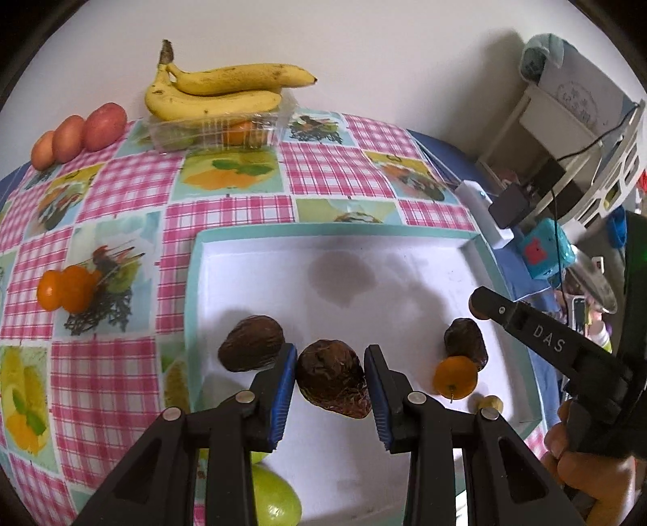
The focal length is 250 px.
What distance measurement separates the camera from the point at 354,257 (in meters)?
0.22

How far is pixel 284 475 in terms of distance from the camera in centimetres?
12.4

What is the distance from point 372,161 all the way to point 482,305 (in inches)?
9.90

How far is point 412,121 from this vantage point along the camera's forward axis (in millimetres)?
411

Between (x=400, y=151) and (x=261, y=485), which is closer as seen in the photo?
(x=261, y=485)

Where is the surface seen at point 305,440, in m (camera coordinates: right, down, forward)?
(-0.014, 0.102, 0.139)

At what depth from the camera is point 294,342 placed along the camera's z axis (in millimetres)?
169

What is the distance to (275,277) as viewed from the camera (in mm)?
189

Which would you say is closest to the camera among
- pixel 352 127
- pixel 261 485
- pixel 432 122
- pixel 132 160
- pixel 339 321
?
pixel 261 485

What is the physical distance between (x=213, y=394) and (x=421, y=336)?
167mm

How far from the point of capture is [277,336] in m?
0.14

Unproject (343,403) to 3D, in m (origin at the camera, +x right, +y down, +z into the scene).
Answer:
(0.007, 0.054, 0.105)

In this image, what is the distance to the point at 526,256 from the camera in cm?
31.5

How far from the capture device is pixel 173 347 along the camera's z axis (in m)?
0.15

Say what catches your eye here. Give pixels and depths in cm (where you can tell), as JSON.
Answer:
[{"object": "white tray", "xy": [332, 231], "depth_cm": 19.9}, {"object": "green fruit", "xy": [275, 500]}, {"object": "dark brown wrinkled fruit", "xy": [334, 378], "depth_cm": 10.3}, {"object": "small yellowish fruit", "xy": [489, 403]}]

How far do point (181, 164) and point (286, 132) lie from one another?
15.6 centimetres

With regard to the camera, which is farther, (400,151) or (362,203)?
(400,151)

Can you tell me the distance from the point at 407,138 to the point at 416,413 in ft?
1.50
